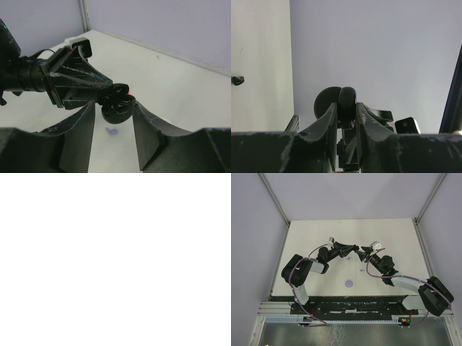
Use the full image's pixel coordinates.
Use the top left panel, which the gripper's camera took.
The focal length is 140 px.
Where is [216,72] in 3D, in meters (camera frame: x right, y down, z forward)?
(0.365, -0.052, 0.504)

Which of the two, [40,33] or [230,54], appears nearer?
[230,54]

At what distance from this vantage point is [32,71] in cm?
21.9

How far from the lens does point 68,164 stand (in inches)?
2.71

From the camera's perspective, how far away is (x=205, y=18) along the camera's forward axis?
44.3 centimetres

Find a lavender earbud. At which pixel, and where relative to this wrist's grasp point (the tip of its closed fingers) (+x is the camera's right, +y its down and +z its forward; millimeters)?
[112,131], offset (-6, 91, 195)

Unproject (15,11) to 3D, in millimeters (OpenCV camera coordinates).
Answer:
(-404, -307, 566)

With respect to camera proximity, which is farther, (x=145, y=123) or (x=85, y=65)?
(x=85, y=65)

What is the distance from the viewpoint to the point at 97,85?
0.182 metres

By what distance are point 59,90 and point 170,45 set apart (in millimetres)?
512

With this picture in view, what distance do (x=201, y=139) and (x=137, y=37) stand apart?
672 millimetres

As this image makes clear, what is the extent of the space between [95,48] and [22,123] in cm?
42.8

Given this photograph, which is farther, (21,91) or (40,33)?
(40,33)

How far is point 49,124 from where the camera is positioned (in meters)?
0.376

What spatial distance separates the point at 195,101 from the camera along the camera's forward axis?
41.5 cm

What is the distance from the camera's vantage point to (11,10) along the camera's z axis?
55.3cm

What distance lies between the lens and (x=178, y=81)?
47.8 cm

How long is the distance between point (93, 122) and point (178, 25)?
517 mm

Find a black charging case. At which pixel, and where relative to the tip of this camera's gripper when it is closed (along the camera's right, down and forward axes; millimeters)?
(116, 108), offset (3, 10, 25)
